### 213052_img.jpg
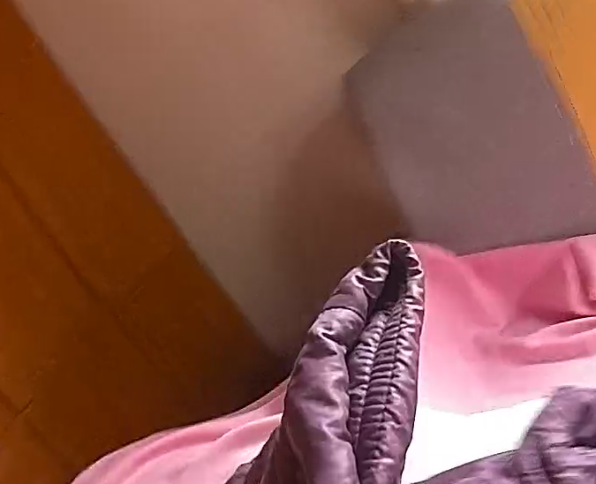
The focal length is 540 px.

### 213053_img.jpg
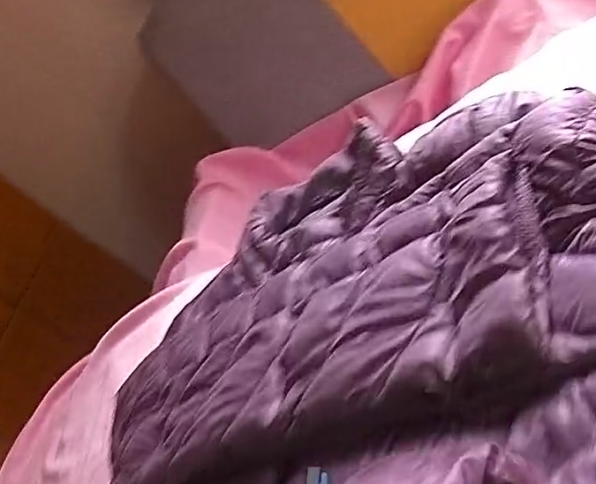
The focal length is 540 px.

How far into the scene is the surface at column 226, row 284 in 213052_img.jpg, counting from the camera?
1.73 m
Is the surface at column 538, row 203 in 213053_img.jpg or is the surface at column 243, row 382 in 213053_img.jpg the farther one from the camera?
the surface at column 243, row 382 in 213053_img.jpg
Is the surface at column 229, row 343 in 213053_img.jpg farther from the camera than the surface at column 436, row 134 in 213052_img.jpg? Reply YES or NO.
NO
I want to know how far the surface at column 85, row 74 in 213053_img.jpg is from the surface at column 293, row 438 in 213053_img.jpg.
1.42 m
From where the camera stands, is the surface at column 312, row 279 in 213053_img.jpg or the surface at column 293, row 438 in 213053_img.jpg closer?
the surface at column 293, row 438 in 213053_img.jpg
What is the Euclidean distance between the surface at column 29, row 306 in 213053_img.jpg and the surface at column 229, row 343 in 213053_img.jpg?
1.34 m
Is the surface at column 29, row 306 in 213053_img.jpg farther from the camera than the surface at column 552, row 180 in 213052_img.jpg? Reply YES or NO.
YES
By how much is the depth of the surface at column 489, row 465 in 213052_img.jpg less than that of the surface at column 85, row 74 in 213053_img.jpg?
1.07 m
